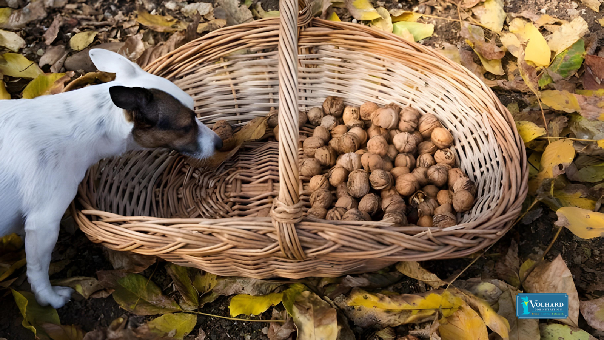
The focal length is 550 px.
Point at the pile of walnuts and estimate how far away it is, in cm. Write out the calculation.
Pixel: (382, 166)
Edge pixels: (275, 131), (474, 193)
Size in pixels = √((474 − 275)² + (193 − 131)²) = 208 px
Actual size ≈ 30.5 cm
Distance from the camera = focal length × actual size / size in pixels = 550 × 30.5 / 208 = 80.6 cm
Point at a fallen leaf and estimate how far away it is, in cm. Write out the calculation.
Pixel: (137, 293)
Edge pixels: (96, 274), (181, 310)
Size in pixels = √((181 − 96)² + (310 − 274)²) = 92 px
Actual size ≈ 11.9 cm
Distance from the camera = focal length × actual size / size in pixels = 550 × 11.9 / 92 = 71.1 cm
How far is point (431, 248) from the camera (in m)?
0.62
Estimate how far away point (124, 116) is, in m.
0.71
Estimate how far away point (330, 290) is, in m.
0.71
